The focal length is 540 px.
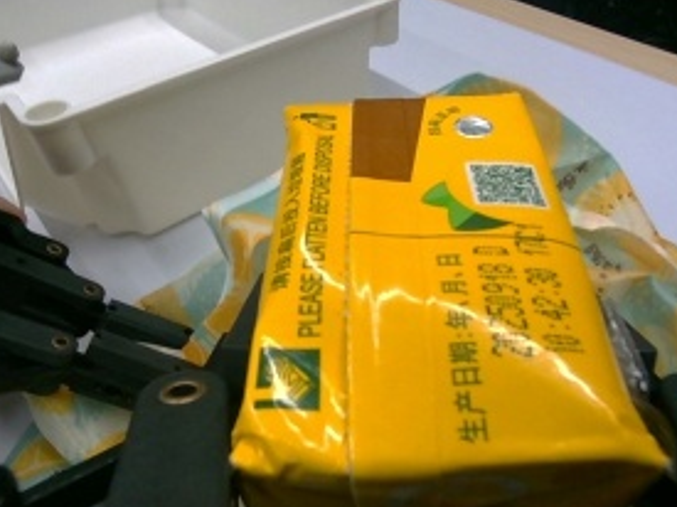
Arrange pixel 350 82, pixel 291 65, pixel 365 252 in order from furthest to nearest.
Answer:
pixel 350 82 → pixel 291 65 → pixel 365 252

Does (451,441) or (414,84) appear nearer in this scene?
(451,441)

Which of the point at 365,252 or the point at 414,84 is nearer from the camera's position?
the point at 365,252

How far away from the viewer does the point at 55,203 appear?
0.845 feet

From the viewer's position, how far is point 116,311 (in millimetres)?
188

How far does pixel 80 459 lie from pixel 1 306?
57 millimetres

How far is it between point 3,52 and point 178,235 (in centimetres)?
12.9

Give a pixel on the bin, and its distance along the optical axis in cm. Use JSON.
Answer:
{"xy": [153, 84], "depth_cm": 22.3}

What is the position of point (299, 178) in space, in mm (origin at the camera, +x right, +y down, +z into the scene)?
(-7, -13, 96)

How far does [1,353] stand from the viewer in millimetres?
157

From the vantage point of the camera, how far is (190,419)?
6.8 cm

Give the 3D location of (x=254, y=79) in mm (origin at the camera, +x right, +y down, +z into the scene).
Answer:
(-39, -81, 254)

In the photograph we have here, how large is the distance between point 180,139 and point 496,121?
0.591 ft

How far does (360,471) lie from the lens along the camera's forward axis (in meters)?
0.062

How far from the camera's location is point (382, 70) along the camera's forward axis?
392 mm

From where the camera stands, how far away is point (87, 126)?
217mm

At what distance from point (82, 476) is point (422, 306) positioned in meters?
0.051

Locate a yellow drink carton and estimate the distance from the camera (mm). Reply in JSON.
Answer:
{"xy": [439, 318], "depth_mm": 74}

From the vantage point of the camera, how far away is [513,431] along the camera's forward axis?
6.3cm
